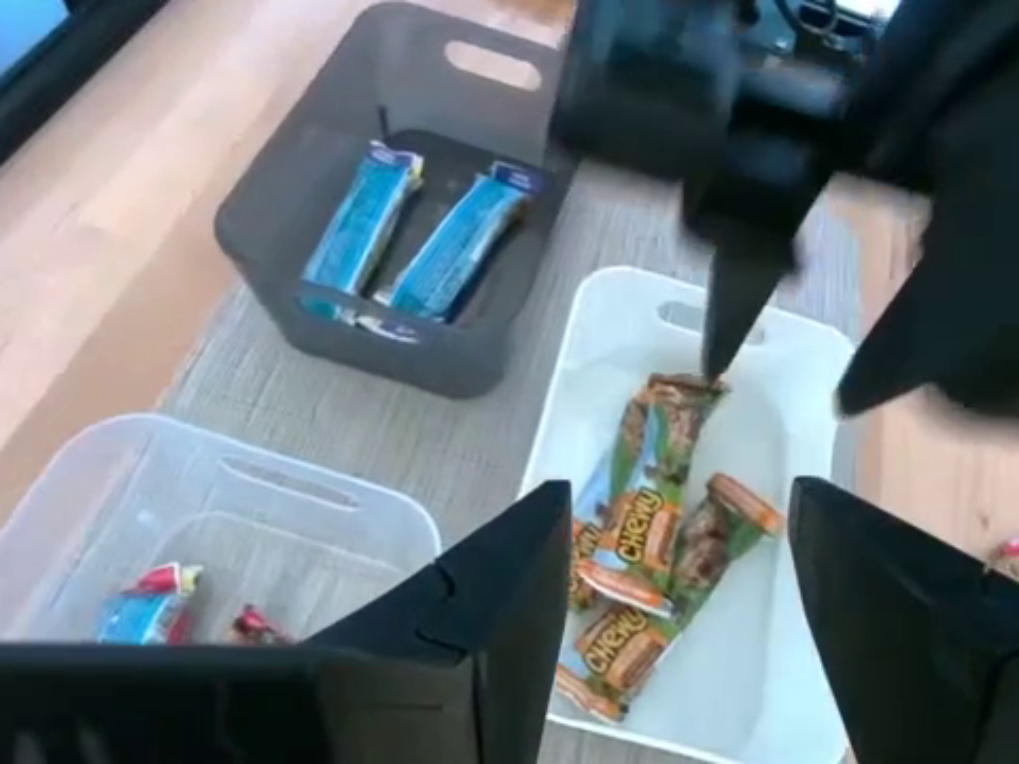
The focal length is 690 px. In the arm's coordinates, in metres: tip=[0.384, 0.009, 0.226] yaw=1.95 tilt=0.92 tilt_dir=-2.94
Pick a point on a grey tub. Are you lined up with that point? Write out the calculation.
Grey tub: pixel (274, 213)
Where the gripper would land if lowered vertically: (505, 696)
Error right in the picture: about -0.133 m
Error up in the picture: about 0.205 m
Picture right, in the arm's axes = (cos(yaw), sin(yaw)) = (cos(1.95), sin(1.95)) = (-0.370, 0.929)
Picture up, in the arm's axes = (-sin(yaw), cos(yaw)) = (-0.929, -0.370)
Move = error right * picture right + error up * picture up = -0.133 * (-0.370, 0.929) + 0.205 * (-0.929, -0.370) = (-0.141, -0.199) m
Goal = tip + move = (0.384, 0.009) + (-0.141, -0.199) = (0.243, -0.190) m
Length of the move = sqrt((-0.141)^2 + (-0.199)^2) = 0.244 m
Lined up (within 0.02 m)? 0.244 >= 0.02, so no
